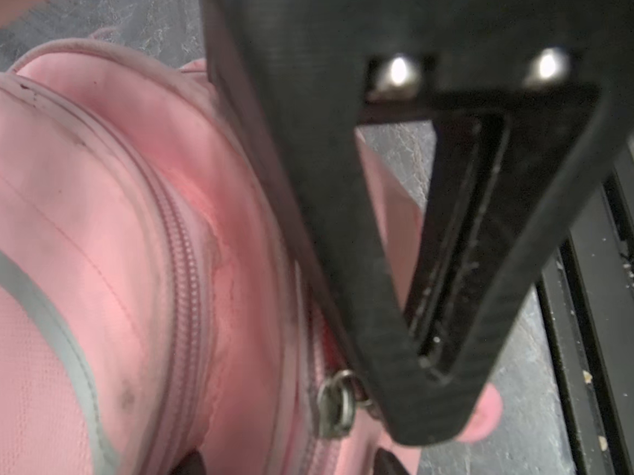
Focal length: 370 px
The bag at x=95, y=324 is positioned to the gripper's left.
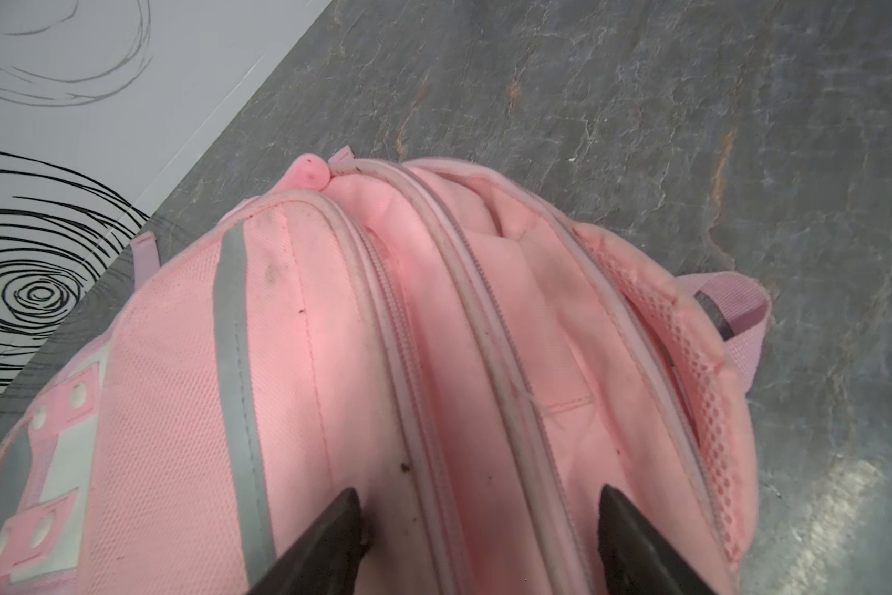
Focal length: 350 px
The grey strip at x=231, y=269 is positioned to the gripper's left.
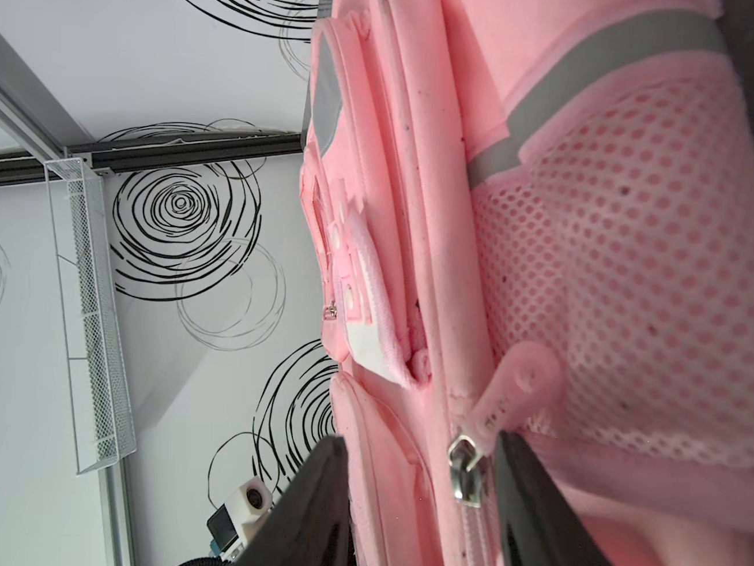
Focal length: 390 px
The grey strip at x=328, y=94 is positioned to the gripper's left.
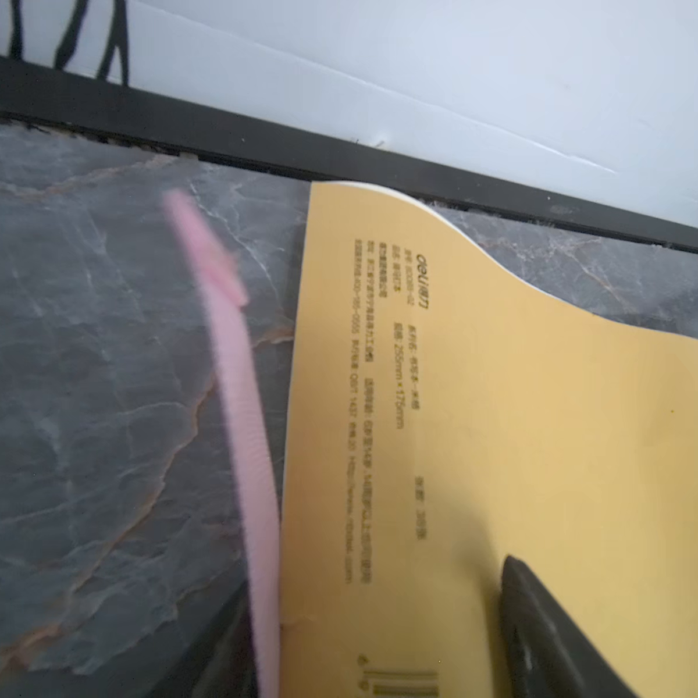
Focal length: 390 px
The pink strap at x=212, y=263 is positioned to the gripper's left.
